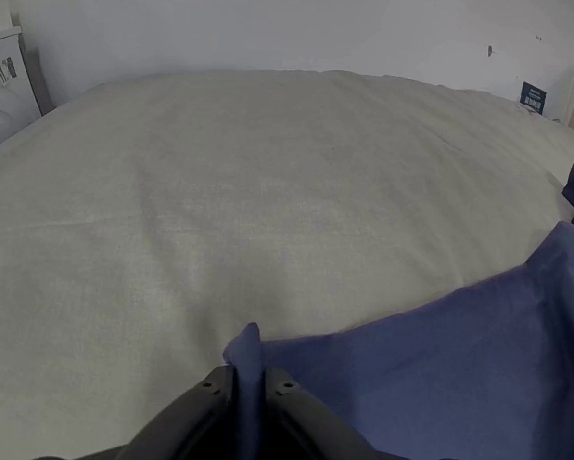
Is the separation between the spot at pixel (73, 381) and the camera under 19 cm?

yep

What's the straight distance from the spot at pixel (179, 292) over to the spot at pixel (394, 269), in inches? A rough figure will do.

approximately 5 in

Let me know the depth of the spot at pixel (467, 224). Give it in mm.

approximately 188 mm

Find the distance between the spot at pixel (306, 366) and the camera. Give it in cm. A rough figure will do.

approximately 11 cm

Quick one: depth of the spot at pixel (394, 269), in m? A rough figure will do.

approximately 0.15 m

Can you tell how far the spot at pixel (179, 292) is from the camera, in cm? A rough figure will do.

approximately 13 cm

